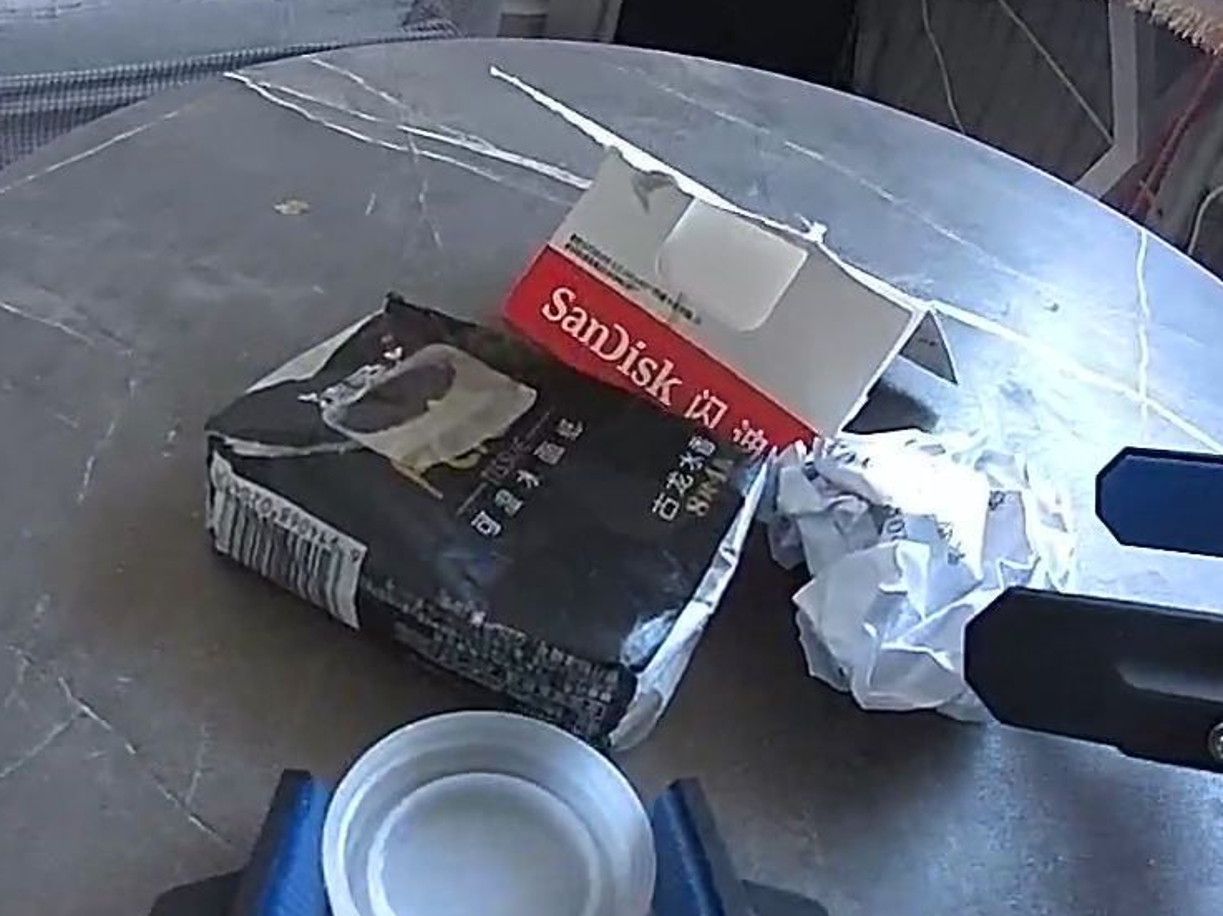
If a gradient fades the image to black at its bottom edge, which of the torn red-and-white SanDisk package or the black tissue pack would be dimmed more?
Answer: the black tissue pack
If the arm must stay on the far side of the torn red-and-white SanDisk package from the black tissue pack, which side of the torn red-and-white SanDisk package should it be on, right or left?
Answer: right
Once the picture is rotated 180 degrees, which would have the larger top-origin y pixel value, the black tissue pack or the torn red-and-white SanDisk package?
Answer: the torn red-and-white SanDisk package
If the torn red-and-white SanDisk package started tipping sideways toward the black tissue pack, which side of the torn red-and-white SanDisk package, right or left as the camera sees it, would need a brace?
Answer: left
